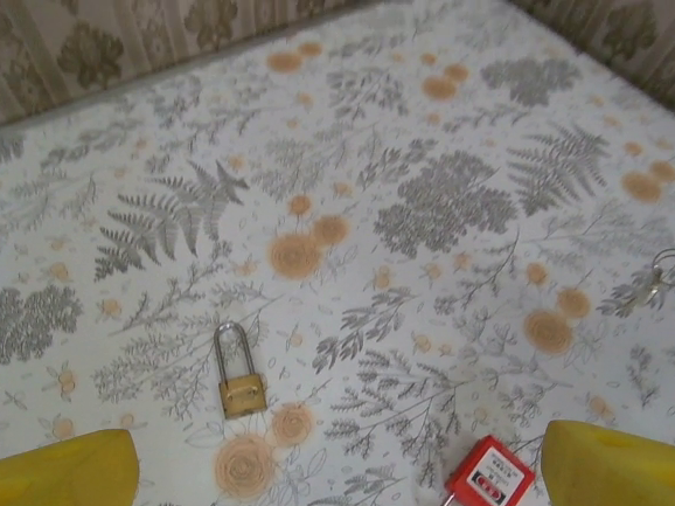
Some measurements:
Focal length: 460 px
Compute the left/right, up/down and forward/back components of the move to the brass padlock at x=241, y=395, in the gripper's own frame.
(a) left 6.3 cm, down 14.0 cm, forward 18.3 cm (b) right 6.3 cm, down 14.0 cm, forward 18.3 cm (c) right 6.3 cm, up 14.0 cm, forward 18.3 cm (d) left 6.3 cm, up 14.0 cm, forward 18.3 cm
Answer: (a)
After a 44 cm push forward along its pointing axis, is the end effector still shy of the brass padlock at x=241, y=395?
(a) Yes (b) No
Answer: (b)
